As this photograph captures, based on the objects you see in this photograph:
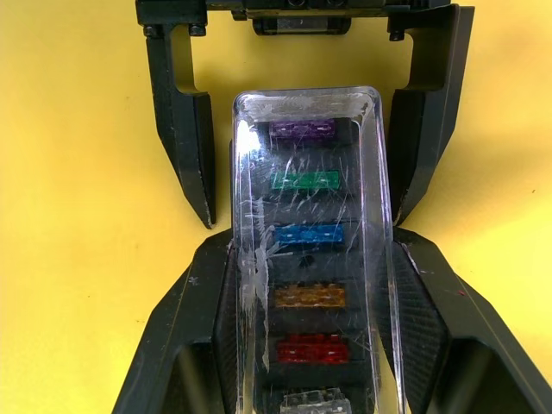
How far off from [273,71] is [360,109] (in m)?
0.068

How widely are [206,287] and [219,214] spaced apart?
0.064 metres

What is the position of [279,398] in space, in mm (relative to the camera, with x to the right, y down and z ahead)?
(1, 47, 82)

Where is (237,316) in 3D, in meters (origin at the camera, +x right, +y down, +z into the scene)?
(-0.009, 0.026, 0.078)

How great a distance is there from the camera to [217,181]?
13.3 centimetres

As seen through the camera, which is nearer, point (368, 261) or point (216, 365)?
point (216, 365)

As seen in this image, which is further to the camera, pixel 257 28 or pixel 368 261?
pixel 257 28

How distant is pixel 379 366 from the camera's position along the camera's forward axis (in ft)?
0.272

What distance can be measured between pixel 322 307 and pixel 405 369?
0.92 inches

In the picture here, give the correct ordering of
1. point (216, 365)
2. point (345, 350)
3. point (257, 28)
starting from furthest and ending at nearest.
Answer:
point (257, 28) > point (345, 350) > point (216, 365)

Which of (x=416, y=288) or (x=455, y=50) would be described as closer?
(x=416, y=288)

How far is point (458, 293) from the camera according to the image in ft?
0.214

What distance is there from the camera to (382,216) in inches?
3.43

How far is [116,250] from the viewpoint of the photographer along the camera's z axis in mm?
131

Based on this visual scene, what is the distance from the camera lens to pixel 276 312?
0.284 feet

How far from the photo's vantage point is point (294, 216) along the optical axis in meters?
0.090

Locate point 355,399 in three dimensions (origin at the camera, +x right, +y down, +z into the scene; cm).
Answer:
(2.0, 4.8, 8.3)

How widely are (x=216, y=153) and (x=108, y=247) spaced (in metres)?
0.056

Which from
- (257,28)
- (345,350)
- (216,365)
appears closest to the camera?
(216,365)

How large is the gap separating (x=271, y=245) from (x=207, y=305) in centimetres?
2.8

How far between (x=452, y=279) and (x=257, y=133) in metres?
0.061

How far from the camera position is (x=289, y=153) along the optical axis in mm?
94

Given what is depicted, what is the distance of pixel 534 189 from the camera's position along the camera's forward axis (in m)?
0.126
